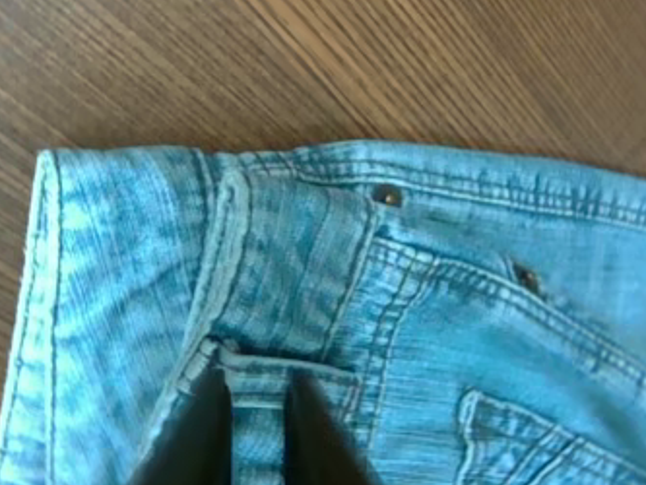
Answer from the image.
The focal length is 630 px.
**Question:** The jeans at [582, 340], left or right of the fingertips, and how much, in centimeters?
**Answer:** 11.3 cm right

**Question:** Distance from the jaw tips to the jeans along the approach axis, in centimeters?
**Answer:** About 10.2 cm

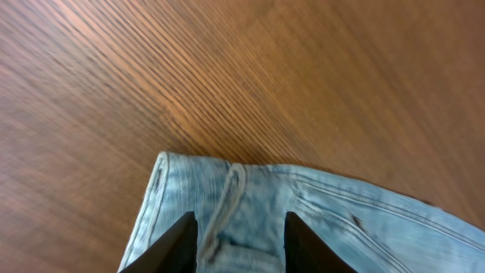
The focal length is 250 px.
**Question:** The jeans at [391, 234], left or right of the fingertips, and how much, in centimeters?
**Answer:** 13.3 cm right

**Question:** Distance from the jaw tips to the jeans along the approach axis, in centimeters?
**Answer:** About 8.6 cm

